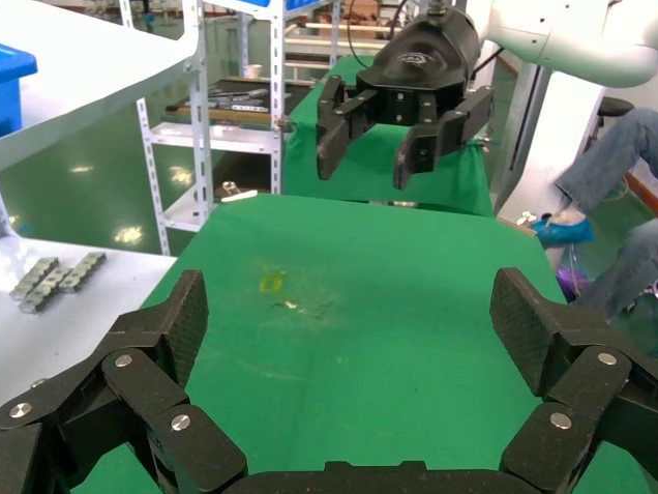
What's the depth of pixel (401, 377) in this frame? 53.0 centimeters
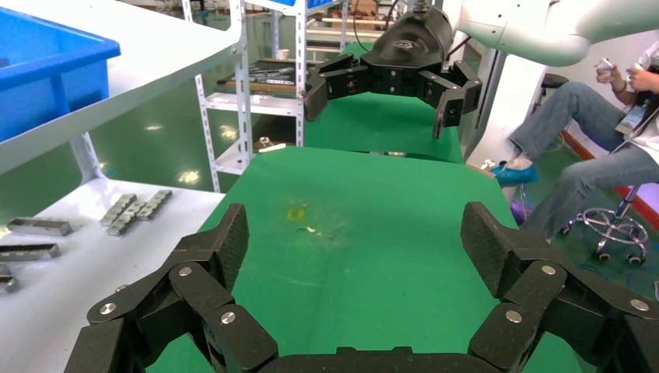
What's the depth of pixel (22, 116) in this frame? 29.5 centimeters
